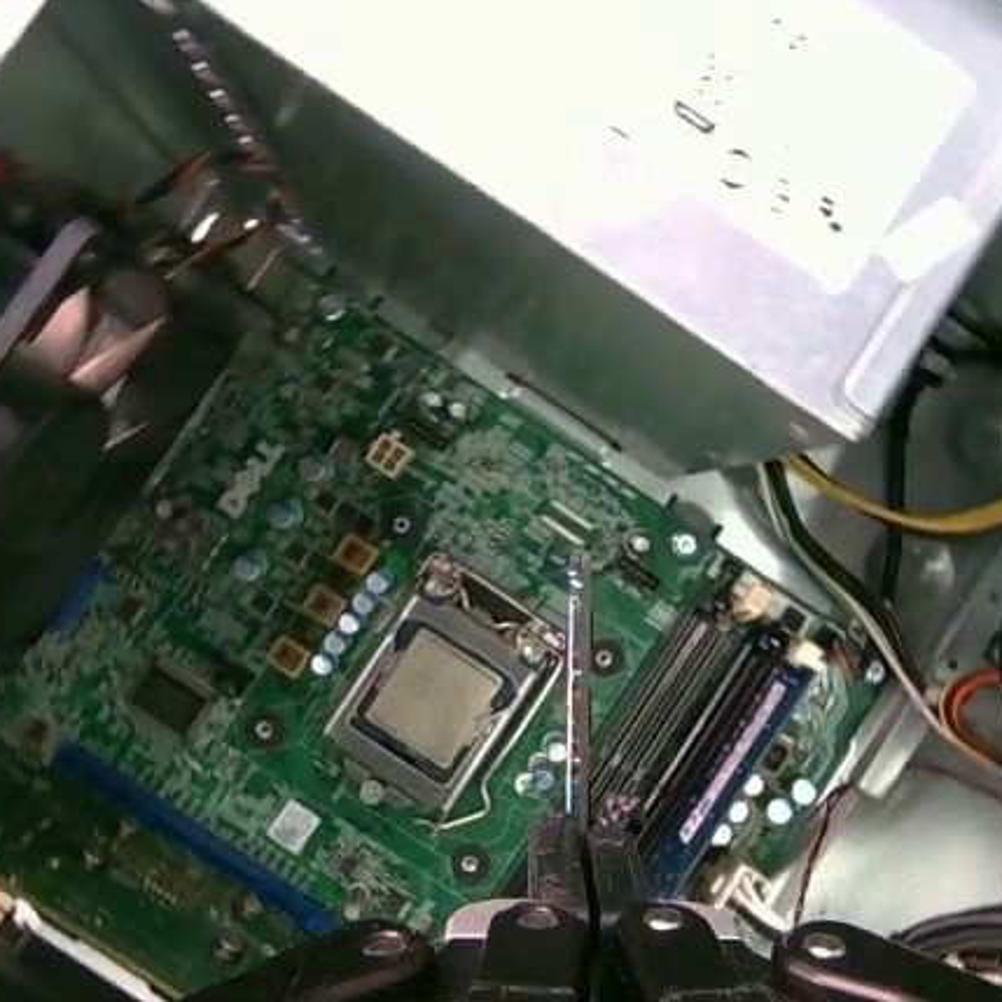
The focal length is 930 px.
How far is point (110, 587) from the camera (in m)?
0.281
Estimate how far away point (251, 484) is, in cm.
28.4
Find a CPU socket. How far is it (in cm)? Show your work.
Pixel: (458, 666)
Endpoints: (385, 783), (504, 596)
Apparent size = √((504 - 385)² + (783 - 596)²) = 222 px
Actual size ≈ 6.7 cm
Distance from the camera = focal length × actual size / apparent size = 930 × 6.7 / 222 = 28.1 cm
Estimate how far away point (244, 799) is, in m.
0.281
